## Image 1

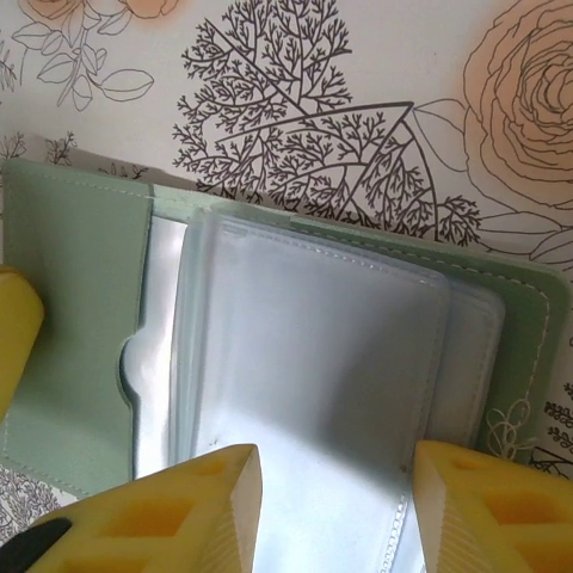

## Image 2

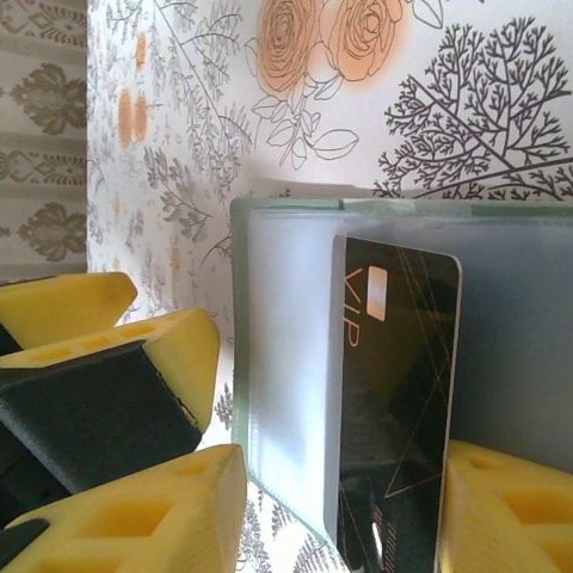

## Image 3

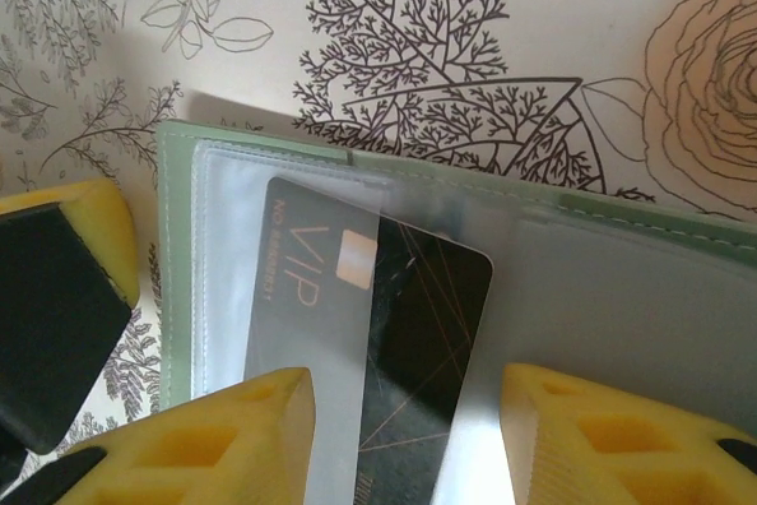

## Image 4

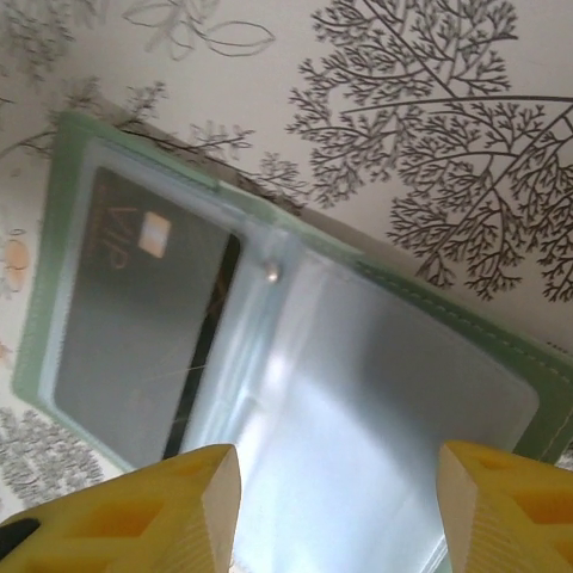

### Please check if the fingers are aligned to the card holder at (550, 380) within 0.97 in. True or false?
False.

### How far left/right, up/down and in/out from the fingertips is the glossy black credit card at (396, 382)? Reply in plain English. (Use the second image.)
0.5 in right, 0.5 in up and 0.4 in forward, gripper frame.

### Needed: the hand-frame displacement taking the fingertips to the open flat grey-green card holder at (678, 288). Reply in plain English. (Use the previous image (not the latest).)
Roughly 1.7 in right, 1.0 in up and 0.2 in back.

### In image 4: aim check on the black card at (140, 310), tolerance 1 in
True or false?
False.

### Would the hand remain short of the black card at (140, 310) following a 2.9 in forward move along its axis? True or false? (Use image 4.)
False.

